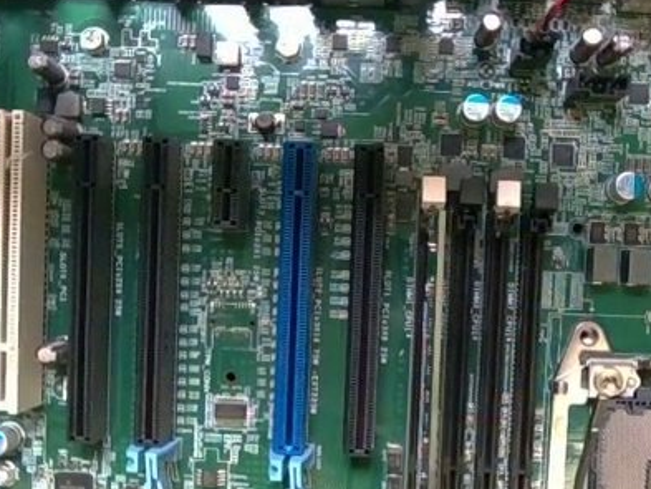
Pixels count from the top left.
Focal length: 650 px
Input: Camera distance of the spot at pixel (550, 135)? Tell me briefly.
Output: 194 millimeters, roughly.
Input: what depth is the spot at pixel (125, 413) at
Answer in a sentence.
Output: Its depth is about 200 millimeters.
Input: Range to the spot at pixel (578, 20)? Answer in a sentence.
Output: I'd say 195 millimeters.
